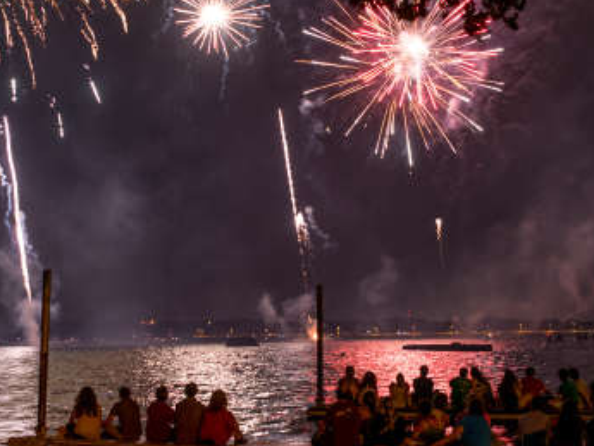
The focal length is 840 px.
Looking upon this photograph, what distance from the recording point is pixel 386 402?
18.1 m

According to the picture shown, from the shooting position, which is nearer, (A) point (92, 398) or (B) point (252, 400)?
(A) point (92, 398)

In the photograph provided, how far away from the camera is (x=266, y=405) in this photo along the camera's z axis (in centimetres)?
4674

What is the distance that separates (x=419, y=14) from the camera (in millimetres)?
9580

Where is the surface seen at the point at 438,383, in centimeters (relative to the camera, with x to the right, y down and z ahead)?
(1181, 1338, 7027)

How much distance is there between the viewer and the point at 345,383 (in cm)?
2000

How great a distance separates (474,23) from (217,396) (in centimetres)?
1011

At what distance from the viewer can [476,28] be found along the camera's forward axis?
952cm

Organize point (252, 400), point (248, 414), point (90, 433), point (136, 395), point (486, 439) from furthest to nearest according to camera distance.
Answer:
1. point (136, 395)
2. point (252, 400)
3. point (248, 414)
4. point (90, 433)
5. point (486, 439)

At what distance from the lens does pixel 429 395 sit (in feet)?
68.9

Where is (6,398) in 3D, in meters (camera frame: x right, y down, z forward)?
(-20.70, 12.48, 60.38)

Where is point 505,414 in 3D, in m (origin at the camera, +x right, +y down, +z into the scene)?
(5.16, 4.72, 20.78)

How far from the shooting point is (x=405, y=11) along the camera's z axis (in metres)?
9.43

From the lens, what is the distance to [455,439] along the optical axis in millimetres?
12558

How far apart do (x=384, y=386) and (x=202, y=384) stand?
2074cm

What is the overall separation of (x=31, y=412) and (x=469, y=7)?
42846 millimetres

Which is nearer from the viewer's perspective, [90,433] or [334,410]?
[334,410]

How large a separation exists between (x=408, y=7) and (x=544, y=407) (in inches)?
346

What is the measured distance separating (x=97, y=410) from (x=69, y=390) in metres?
55.8

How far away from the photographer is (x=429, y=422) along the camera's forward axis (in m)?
16.5

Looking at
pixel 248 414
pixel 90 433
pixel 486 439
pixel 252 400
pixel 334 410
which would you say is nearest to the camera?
pixel 486 439

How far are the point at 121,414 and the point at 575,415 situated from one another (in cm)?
1015
